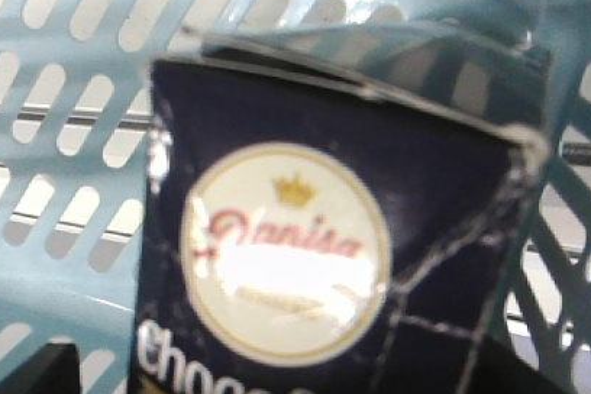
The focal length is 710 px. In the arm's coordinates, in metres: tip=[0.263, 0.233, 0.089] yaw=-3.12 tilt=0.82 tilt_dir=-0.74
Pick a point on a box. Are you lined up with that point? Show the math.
Box: at (304, 325)
Going straight down, the gripper lands at: (260, 392)
Gap right in the image ≈ 0.029 m
Gap up in the image ≈ 0.011 m
Image right, in the arm's axes = (cos(yaw), sin(yaw)) = (cos(-3.12), sin(-3.12)) = (-1.000, -0.022)
Image up, in the arm's axes = (-sin(yaw), cos(yaw)) = (0.022, -1.000)
Move = gap right × image right + gap up × image up = 0.029 × (-1.000, -0.022) + 0.011 × (0.022, -1.000) = (-0.029, -0.012) m
New position = tip + move = (0.263, 0.233) + (-0.029, -0.012) = (0.234, 0.221) m
Length of the move = √((-0.029)² + (-0.012)²) = 0.031 m
Lined up (within 0.02 m)? 0.031 ≥ 0.02, so no
